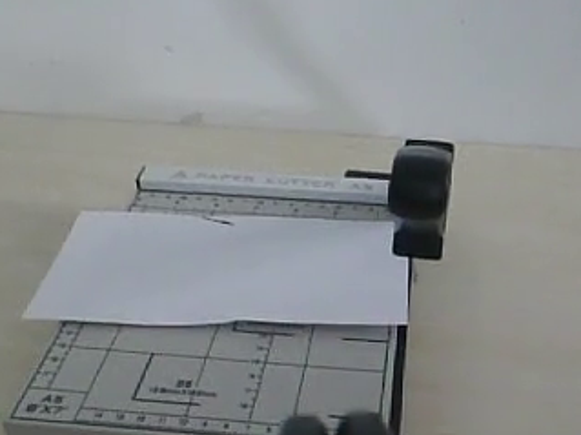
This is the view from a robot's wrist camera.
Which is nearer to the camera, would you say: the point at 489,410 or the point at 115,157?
the point at 489,410
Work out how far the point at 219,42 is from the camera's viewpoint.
approx. 68.9cm
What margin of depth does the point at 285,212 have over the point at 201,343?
approx. 9.6cm
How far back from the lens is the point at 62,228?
approx. 61.8cm
